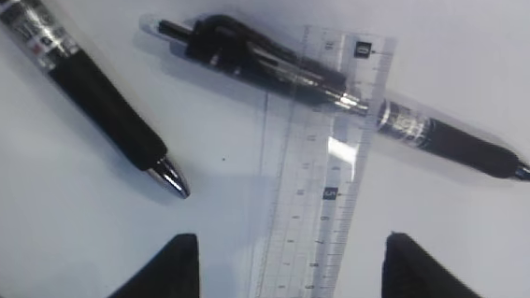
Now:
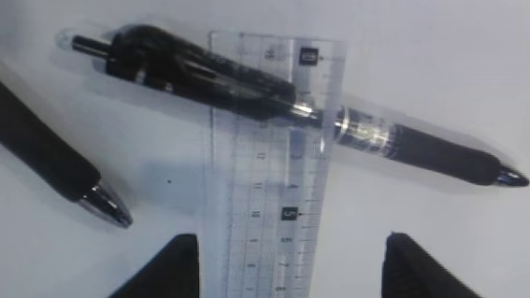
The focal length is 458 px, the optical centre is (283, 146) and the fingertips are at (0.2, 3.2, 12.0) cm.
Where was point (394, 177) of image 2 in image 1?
[425, 166]
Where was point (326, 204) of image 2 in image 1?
[362, 187]
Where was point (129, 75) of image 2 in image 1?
[205, 58]
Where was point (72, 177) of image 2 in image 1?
[142, 148]
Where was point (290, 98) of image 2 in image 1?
[341, 87]
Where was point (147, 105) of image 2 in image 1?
[213, 87]
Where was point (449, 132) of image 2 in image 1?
[474, 128]
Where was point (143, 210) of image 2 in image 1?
[200, 183]
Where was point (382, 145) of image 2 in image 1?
[417, 135]
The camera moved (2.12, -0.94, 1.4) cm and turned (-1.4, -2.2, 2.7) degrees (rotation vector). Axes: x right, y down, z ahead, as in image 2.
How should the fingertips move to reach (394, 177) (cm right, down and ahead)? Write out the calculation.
Same point in image 1: (425, 166)
Lens distortion: small
Corrected for the turn = (425, 166) rotated by (1.4, 2.2, -2.7) degrees = (445, 148)
Shift in x = 445 - 394 = 51 px
Pixels from centre = 445 - 283 = 162 px
Depth = (focal length * move right - pixels from centre * move ahead) / shift = (458 * 2.12 - 162 * 1.4) / 51 = (970.96 - 226.8) / 51 = 744.16 / 51 = 14.6 cm
Right of the camera = (x - centre x) * depth / focal length = (394 - 283) * 14.6 / 458 = 3.5 cm
Down from the camera = (y - centre y) * depth / focal length = (177 - 146) * 14.6 / 458 = 1.0 cm
Offset = (right, down, depth) - fingertips = (3.5, 1.0, 14.6) - (0.2, 3.2, 12.0) = (3.3, -2.2, 2.6) cm
Between the fingers? no
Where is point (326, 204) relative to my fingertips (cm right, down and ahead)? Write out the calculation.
Same point in image 1: (362, 187)
Lens distortion: small
Corrected for the turn = (362, 187) rotated by (1.4, 2.2, -2.7) degrees = (382, 172)
Shift in x = 382 - 326 = 56 px
Pixels from centre = 382 - 283 = 99 px
Depth = (focal length * move right - pixels from centre * move ahead) / shift = (458 * 2.12 - 99 * 1.4) / 56 = (970.96 - 138.6) / 56 = 832.36 / 56 = 14.9 cm
Right of the camera = (x - centre x) * depth / focal length = (326 - 283) * 14.9 / 458 = 1.4 cm
Down from the camera = (y - centre y) * depth / focal length = (204 - 146) * 14.9 / 458 = 1.9 cm
Offset = (right, down, depth) - fingertips = (1.4, 1.9, 14.9) - (0.2, 3.2, 12.0) = (1.2, -1.3, 2.9) cm
Between the fingers? no
